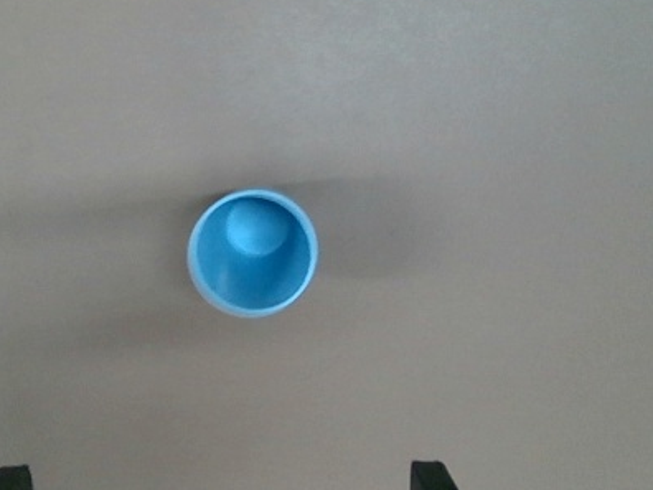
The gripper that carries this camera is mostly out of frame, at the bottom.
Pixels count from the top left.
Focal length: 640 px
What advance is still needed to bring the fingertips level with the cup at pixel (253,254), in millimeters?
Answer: ~340 millimeters
